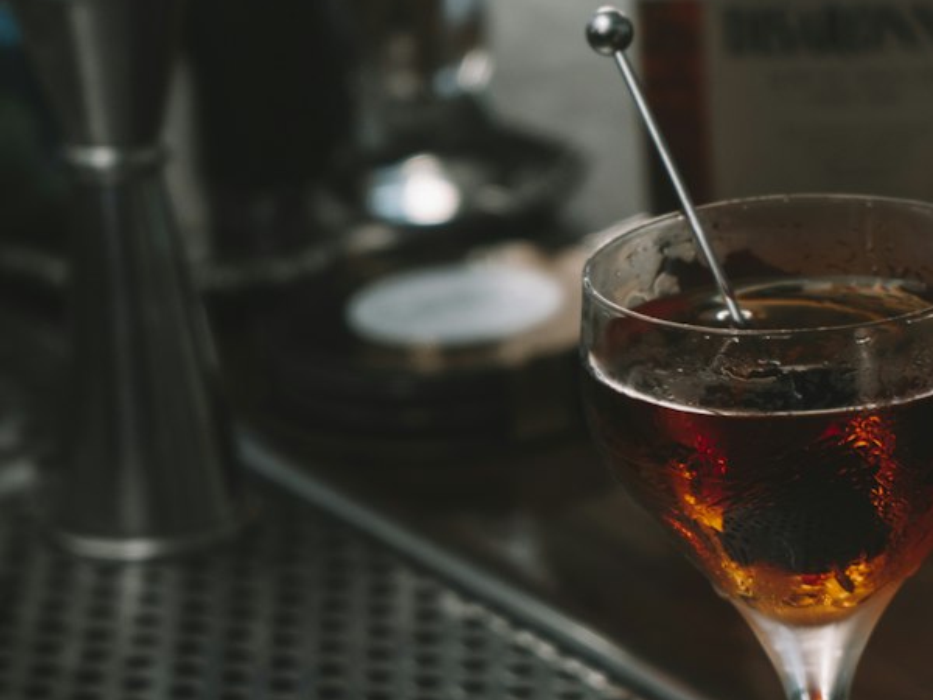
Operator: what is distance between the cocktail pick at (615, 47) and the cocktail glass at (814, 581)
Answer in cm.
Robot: 10.7 centimetres.
